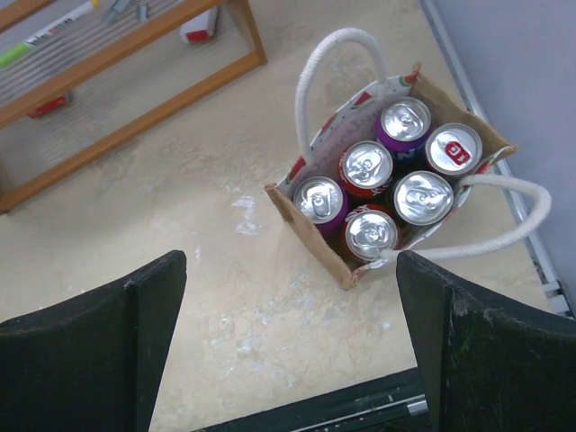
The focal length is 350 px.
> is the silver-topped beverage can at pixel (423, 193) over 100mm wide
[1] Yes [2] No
[2] No
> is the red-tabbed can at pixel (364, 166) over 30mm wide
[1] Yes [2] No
[1] Yes
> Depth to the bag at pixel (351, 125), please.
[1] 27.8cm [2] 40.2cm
[2] 40.2cm
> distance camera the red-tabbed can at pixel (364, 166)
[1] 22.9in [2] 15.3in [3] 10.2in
[2] 15.3in
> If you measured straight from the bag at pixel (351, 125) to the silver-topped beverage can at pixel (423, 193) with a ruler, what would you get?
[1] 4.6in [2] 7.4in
[1] 4.6in
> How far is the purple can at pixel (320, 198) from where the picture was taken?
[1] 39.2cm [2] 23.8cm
[1] 39.2cm
